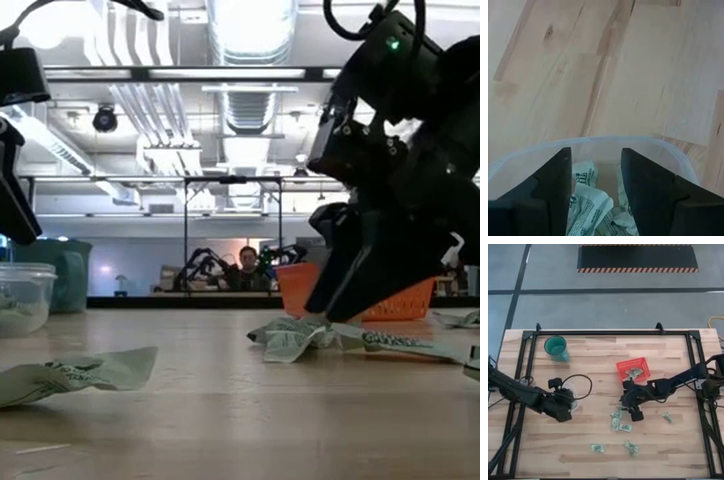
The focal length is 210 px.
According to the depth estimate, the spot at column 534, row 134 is 0.195 m from the camera.
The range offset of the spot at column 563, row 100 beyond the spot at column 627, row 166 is 0.105 m.
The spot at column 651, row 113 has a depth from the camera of 0.185 m.
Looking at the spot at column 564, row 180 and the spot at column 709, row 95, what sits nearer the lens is the spot at column 564, row 180.
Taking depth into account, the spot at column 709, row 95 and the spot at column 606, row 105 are 0.083 m apart.
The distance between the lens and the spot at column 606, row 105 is 0.193 m.
